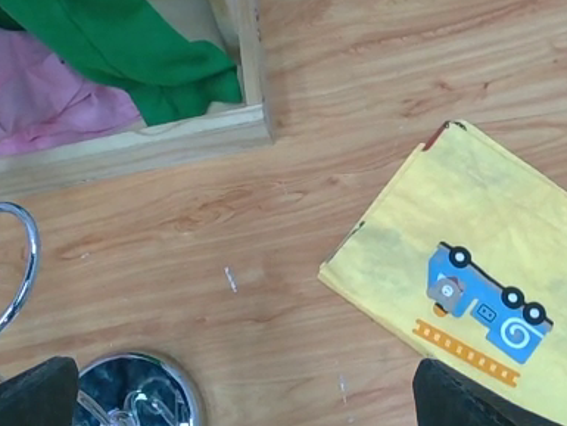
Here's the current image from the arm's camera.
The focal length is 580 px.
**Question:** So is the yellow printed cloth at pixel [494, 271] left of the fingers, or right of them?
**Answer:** Right.

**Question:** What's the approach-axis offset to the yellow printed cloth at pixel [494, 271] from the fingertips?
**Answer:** 0.257 m.

